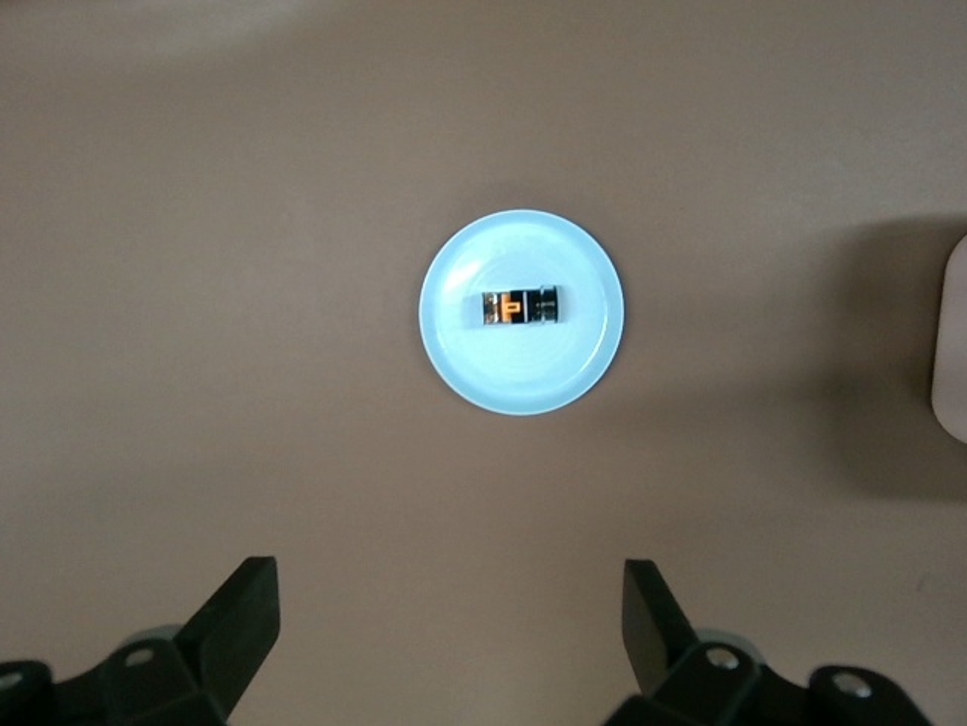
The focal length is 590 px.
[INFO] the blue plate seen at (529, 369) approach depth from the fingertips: 15.3 inches.
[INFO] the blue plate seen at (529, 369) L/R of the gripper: Right.
